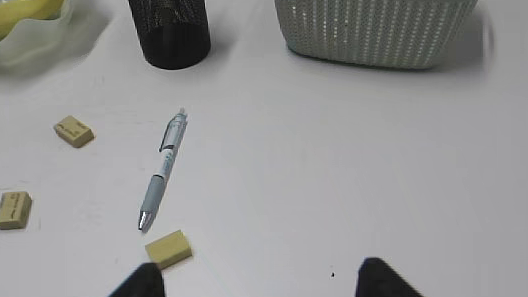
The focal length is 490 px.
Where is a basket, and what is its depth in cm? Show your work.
Position in the image: (400, 22)
Edge pixels: (280, 22), (461, 22)
Span in the image = 461 - 280 = 181 px
Actual span ≈ 16.7 cm
Distance from the camera = focal length * actual span / span in the image = 490 * 16.7 / 181 = 45.2 cm
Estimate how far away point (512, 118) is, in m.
0.442
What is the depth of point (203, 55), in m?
0.514
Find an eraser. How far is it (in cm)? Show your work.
Position in the image: (15, 206)
Edge pixels: (9, 229), (18, 192)
Span in the image = sqrt((18 - 9)^2 + (229 - 192)^2) = 38 px
Actual span ≈ 3.1 cm
Distance from the camera = focal length * actual span / span in the image = 490 * 3.1 / 38 = 40.0 cm
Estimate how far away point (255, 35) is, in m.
0.538
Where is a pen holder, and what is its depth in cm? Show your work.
Position in the image: (168, 6)
Edge pixels: (135, 25), (205, 14)
Span in the image = sqrt((205 - 135)^2 + (25 - 14)^2) = 71 px
Actual span ≈ 7.0 cm
Distance from the camera = focal length * actual span / span in the image = 490 * 7.0 / 71 = 48.3 cm
